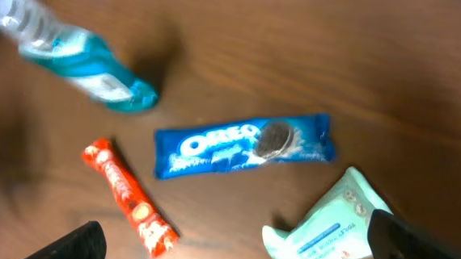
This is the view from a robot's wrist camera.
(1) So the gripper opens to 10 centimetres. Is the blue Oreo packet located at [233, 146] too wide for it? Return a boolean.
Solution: false
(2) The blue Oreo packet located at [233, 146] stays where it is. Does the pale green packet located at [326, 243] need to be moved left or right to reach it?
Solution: left
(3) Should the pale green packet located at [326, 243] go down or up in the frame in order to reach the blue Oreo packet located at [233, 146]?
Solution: up
